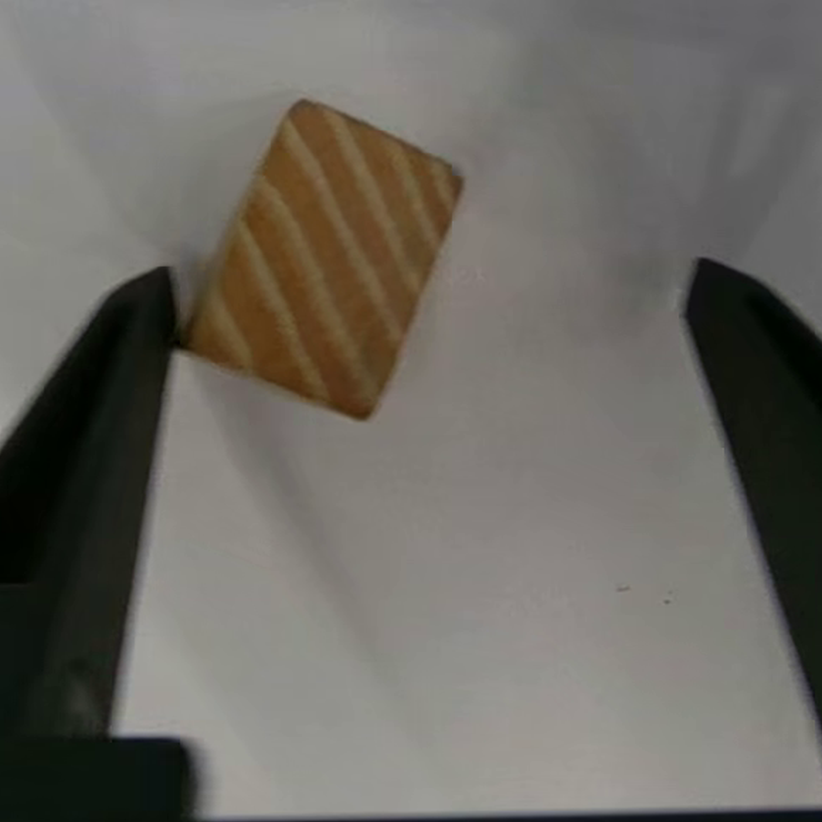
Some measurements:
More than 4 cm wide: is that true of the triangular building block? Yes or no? No
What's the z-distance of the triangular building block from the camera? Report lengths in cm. Roughly 12.0 cm
